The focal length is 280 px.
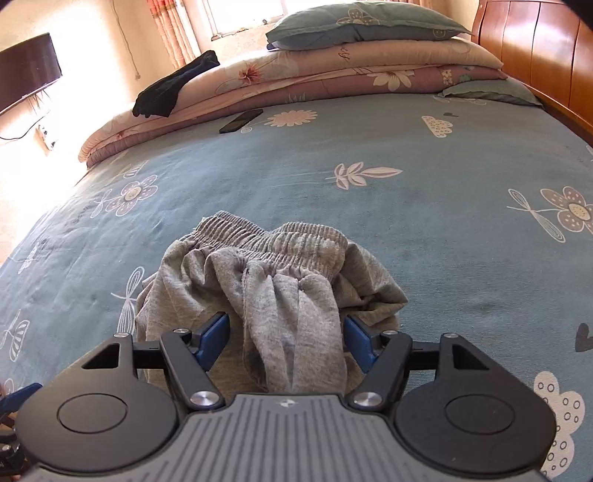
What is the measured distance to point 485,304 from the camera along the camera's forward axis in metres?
0.223

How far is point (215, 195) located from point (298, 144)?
217mm

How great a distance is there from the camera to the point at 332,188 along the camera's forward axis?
16.47 inches

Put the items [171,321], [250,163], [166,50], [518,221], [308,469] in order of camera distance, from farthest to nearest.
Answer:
[166,50]
[250,163]
[518,221]
[171,321]
[308,469]

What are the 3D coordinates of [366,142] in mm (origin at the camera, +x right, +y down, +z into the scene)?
(157, -225, 504)

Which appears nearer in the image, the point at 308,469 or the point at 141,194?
the point at 308,469

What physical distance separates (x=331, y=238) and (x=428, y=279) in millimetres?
164

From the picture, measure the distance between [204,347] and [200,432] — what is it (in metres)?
0.053

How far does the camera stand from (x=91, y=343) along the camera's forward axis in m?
0.304

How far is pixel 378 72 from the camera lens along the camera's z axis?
2.380ft

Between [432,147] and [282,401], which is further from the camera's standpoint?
[432,147]

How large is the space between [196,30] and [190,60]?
334 mm

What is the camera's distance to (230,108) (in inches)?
34.76

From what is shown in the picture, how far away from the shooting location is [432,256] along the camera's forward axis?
281 millimetres

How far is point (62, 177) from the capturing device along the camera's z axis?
1349 mm

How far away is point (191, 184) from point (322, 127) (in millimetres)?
334

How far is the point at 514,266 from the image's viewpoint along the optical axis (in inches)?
9.38

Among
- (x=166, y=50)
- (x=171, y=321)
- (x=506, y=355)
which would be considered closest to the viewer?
(x=171, y=321)

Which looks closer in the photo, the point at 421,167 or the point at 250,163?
the point at 421,167

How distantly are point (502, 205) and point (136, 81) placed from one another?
2.776m

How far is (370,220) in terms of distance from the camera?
1.137 feet

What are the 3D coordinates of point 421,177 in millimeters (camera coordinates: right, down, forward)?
(211, -122, 386)

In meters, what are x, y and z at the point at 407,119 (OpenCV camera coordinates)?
(0.288, -0.327, 0.561)
